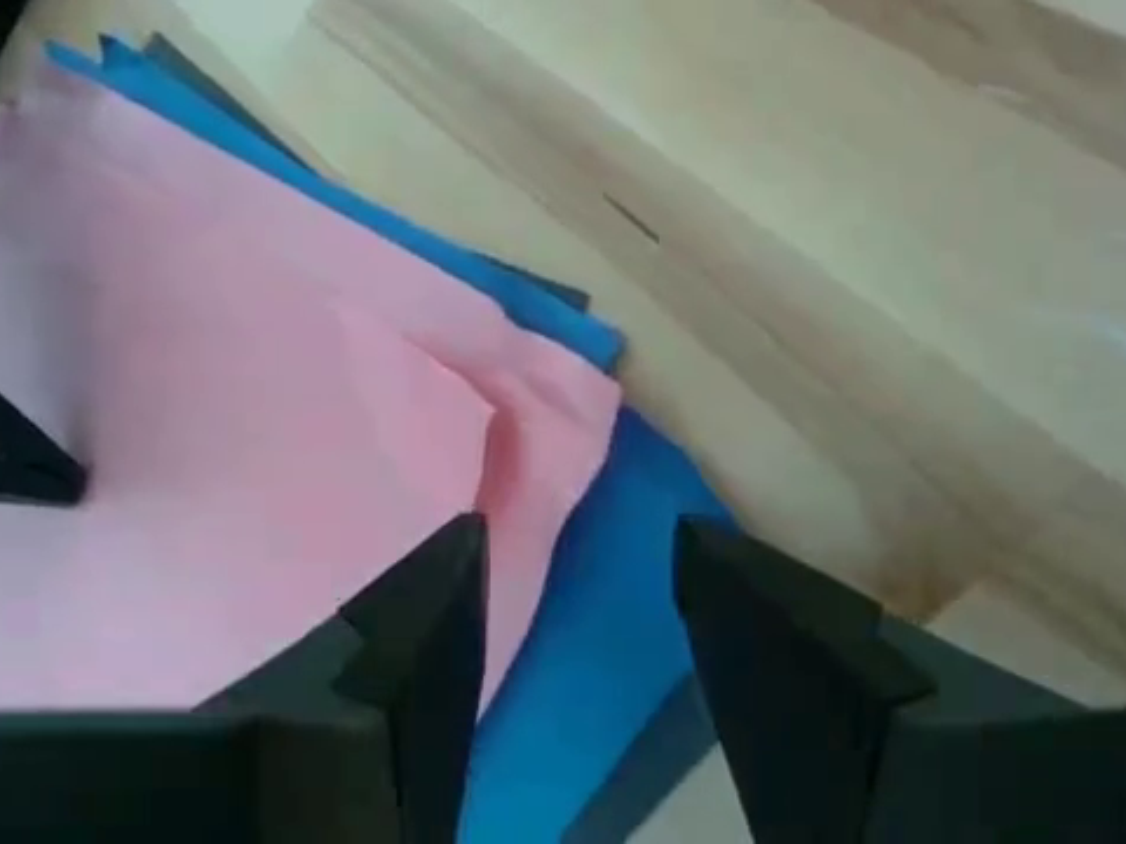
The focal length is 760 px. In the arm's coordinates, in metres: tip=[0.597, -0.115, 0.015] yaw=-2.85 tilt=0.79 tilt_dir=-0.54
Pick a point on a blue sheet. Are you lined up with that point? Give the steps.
Blue sheet: pixel (604, 659)
Going straight down, the gripper lands at: (638, 555)
Offset right in the image ≈ -0.007 m
Offset up in the image ≈ -0.017 m
Image right, in the arm's axes = (cos(yaw), sin(yaw)) = (cos(-2.85), sin(-2.85)) = (-0.958, -0.287)
Image up, in the arm's axes = (-sin(yaw), cos(yaw)) = (0.287, -0.958)
Move = offset right × image right + offset up × image up = -0.007 × (-0.958, -0.287) + (-0.017) × (0.287, -0.958) = (0.002, 0.018) m
Goal = tip + move = (0.597, -0.115) + (0.002, 0.018) = (0.599, -0.097) m
Length of the move = √(0.002² + 0.018²) = 0.018 m
Lined up (within 0.02 m)? 0.018 < 0.02, so yes
